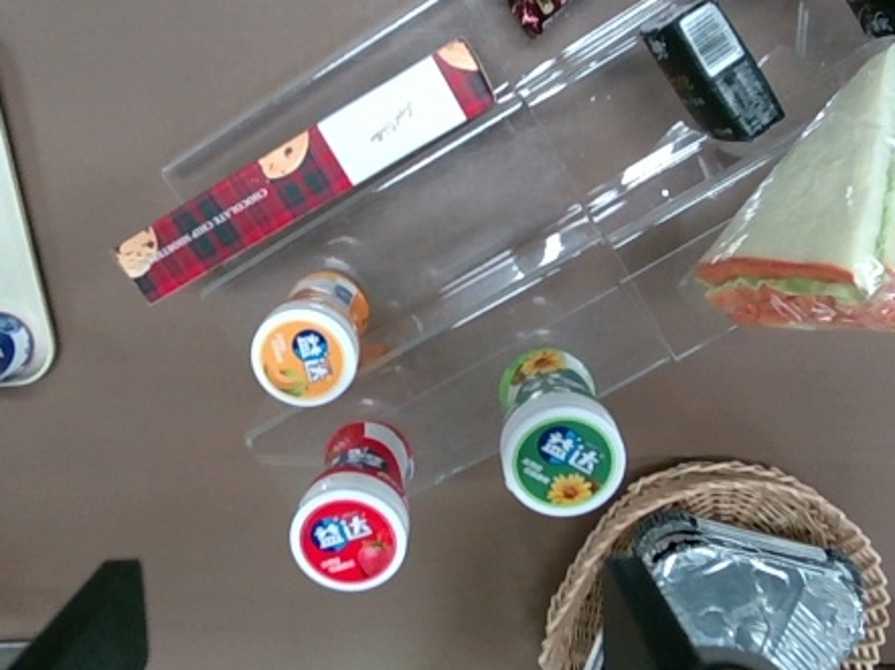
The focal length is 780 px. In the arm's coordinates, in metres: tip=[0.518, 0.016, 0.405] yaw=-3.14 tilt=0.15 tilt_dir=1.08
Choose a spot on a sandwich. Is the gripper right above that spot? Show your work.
Sandwich: pixel (841, 239)
Spot straight below the gripper: (459, 222)
Error right in the image ≈ 0.159 m
Error up in the image ≈ 0.031 m (as if seen from straight overhead; perspective puts the point's pixel below the landing spot)
Image right, in the arm's axes = (cos(yaw), sin(yaw)) = (cos(-3.14), sin(-3.14)) = (-1.000, -0.002)
Image up, in the arm's axes = (-sin(yaw), cos(yaw)) = (0.002, -1.000)
Move = error right × image right + error up × image up = 0.159 × (-1.000, -0.002) + 0.031 × (0.002, -1.000) = (-0.159, -0.031) m
Target = tip + move = (0.518, 0.016) + (-0.159, -0.031) = (0.359, -0.015) m
Length of the move = √((-0.159)² + (-0.031)²) = 0.162 m
Lined up (within 0.02 m)? 0.162 ≥ 0.02, so no
